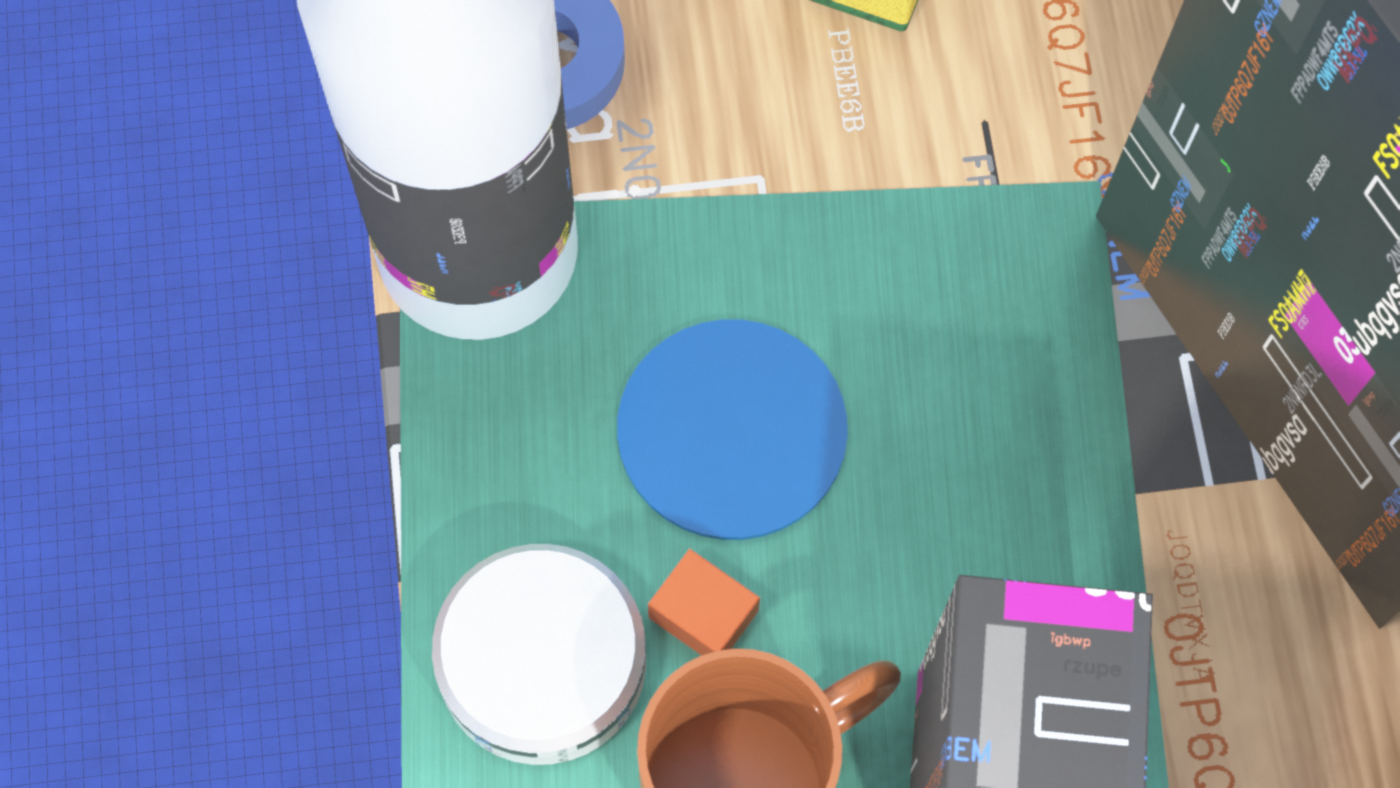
Estimate the true distance between the coaster located at (x=732, y=429) and the surface at (x=1300, y=487).
A) 238 mm
B) 114 mm
C) 78 mm
D) 164 mm
A) 238 mm
how far away is the surface at (x=128, y=14) from the mug located at (x=753, y=722)
A) 585 mm
B) 1282 mm
C) 267 mm
B) 1282 mm
How far back from the lens is the can located at (x=539, y=653)?
A) 612 mm
B) 400 mm
C) 935 mm
C) 935 mm
